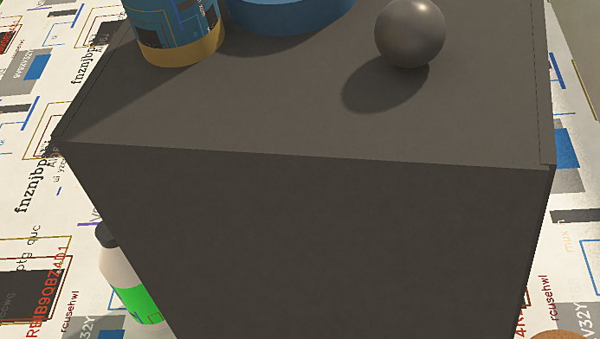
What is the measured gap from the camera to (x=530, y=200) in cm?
31.1

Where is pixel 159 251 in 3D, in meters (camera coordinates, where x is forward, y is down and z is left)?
(0.430, 0.057, 0.098)

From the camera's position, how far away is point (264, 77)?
0.368m

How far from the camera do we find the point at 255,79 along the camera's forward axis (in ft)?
1.204

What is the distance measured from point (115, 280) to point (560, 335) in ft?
1.379

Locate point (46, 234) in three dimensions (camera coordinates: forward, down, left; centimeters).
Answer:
(81.9, 8.7, 34.0)

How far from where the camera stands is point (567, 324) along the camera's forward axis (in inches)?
25.17

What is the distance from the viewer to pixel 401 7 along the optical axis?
32.8 cm

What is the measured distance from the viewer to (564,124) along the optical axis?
2.689 ft

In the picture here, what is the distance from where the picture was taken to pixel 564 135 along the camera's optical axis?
80.8cm

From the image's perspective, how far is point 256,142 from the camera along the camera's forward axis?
0.332 meters

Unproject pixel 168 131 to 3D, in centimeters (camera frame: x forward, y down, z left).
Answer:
(34.7, -2.1, 7.5)

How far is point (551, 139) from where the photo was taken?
0.304m

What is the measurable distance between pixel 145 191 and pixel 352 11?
17.6 cm
